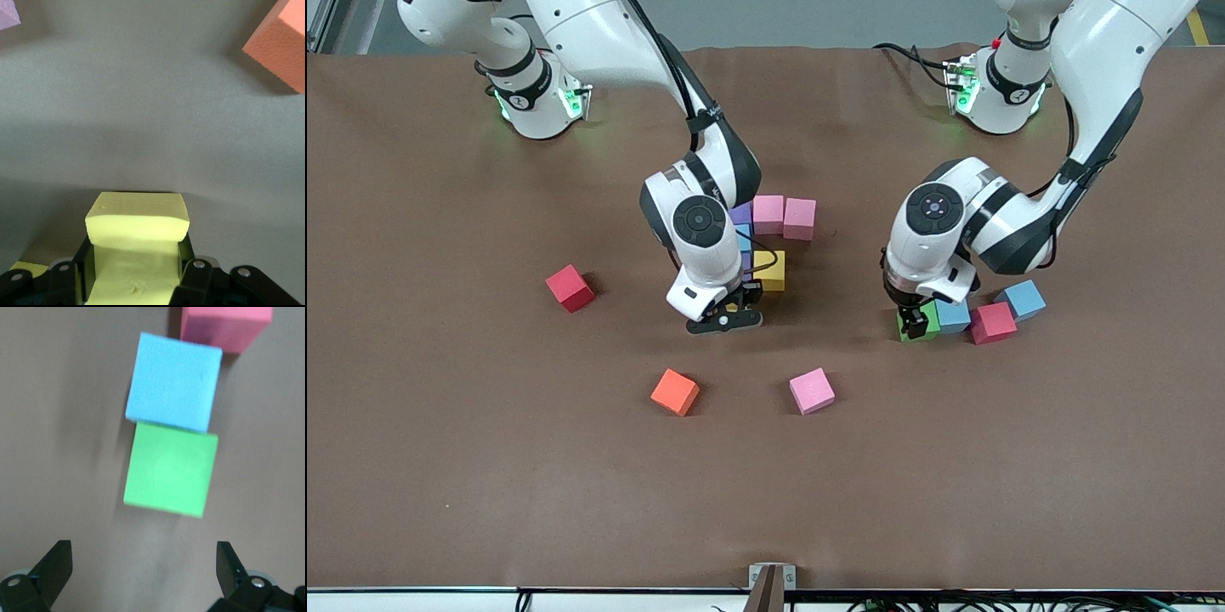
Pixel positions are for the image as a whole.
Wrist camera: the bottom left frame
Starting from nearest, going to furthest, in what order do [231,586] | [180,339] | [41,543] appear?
[231,586] < [180,339] < [41,543]

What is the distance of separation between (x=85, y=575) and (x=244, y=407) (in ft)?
0.757

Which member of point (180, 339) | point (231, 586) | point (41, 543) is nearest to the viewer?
point (231, 586)

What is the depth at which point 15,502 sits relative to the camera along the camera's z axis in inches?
9.63

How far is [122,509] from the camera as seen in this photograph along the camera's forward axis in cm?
24.4

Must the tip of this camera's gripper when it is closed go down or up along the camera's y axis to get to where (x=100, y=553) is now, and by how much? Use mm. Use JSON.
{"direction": "down", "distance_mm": 31}

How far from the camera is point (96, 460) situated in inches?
9.47

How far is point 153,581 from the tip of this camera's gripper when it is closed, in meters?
0.105

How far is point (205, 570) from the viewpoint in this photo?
0.813 feet

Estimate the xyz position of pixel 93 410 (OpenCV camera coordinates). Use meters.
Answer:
(-0.056, -0.046, 0.237)

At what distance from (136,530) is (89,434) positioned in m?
0.105

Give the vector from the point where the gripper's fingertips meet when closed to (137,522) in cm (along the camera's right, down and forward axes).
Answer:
(-0.9, -0.1, 8.1)

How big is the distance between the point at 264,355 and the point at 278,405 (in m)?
0.050

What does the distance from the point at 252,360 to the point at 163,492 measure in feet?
0.510

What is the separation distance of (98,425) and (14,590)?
6.42 inches

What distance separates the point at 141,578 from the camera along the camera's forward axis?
0.818 ft

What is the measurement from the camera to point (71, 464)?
0.241 m

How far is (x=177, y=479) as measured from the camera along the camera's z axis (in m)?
0.181

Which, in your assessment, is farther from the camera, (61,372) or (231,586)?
(61,372)

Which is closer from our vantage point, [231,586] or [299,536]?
[231,586]

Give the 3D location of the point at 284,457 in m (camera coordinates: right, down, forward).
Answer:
(0.131, -0.002, 0.238)

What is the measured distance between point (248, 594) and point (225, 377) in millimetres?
193

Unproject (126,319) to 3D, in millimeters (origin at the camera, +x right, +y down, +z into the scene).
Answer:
(-24, -130, 230)

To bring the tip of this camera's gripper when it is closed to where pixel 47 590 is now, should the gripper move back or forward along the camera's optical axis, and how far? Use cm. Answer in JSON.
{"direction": "back", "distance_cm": 4.6}

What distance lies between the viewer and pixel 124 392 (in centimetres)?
23.5

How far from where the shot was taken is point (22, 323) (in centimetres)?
23.2

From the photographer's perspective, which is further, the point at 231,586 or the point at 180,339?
the point at 180,339
